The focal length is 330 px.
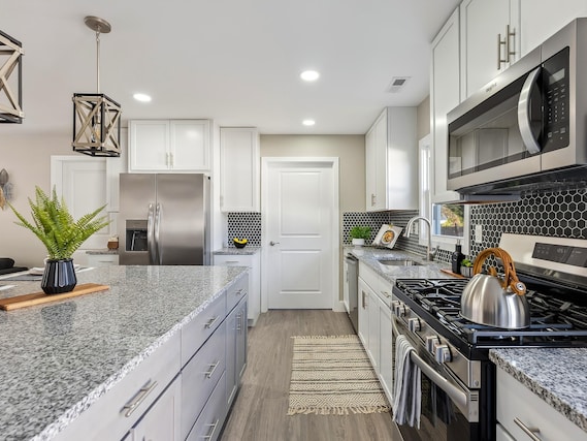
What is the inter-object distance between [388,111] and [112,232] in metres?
3.66

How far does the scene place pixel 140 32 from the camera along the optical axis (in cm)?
211

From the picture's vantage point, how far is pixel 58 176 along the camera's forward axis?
14.6 ft

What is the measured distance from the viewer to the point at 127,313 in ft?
4.17

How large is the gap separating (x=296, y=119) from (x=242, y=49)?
62.6 inches

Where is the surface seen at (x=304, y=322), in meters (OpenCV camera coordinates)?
(0.14, 1.24, 3.95)

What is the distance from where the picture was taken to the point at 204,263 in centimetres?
366

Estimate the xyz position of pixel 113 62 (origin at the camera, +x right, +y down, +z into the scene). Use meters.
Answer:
(-1.35, -1.19, 2.52)

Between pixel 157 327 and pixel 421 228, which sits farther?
pixel 421 228

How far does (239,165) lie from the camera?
13.7 ft

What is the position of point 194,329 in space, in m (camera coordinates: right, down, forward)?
(-0.41, 0.46, 1.39)

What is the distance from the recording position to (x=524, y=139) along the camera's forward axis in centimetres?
105

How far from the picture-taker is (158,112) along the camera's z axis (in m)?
3.66

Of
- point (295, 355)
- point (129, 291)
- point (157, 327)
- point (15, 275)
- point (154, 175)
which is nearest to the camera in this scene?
point (157, 327)

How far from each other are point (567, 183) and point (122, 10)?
2.37m

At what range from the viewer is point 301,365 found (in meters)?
2.79

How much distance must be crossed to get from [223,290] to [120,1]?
5.46ft

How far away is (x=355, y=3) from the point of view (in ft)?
5.86

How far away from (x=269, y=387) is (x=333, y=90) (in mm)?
2540

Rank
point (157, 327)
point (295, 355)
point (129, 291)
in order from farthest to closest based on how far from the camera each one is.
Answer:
point (295, 355) > point (129, 291) > point (157, 327)

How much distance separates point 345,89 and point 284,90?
0.55 meters

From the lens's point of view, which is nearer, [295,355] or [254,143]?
[295,355]

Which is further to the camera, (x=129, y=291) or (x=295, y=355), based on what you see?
(x=295, y=355)
